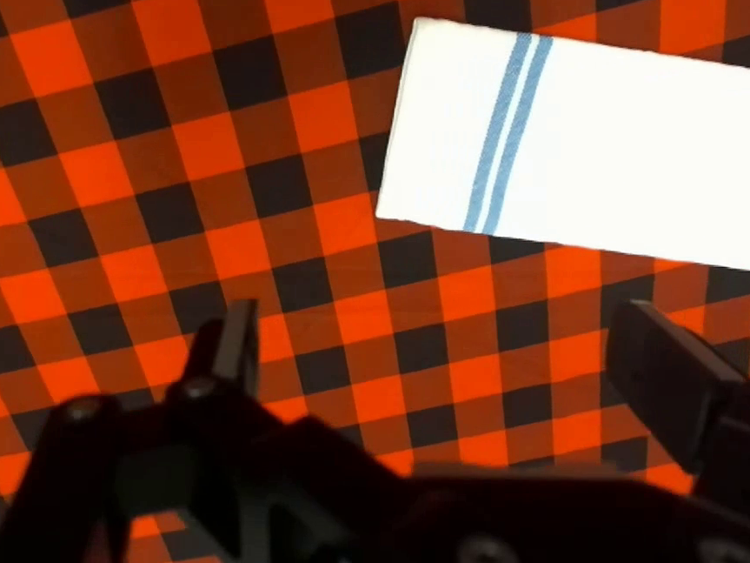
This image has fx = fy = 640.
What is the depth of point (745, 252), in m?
0.477
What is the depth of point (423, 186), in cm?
45.1
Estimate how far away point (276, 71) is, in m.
0.418
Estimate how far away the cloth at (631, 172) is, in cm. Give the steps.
Physical size ≈ 14.2 cm
Edge pixels: (620, 251), (650, 53)
Size in the image = √((650 − 620)² + (251 − 53)²) = 200 px
Depth = focal length × physical size ÷ size in the image = 640 × 14.2 ÷ 200 = 45.4 cm
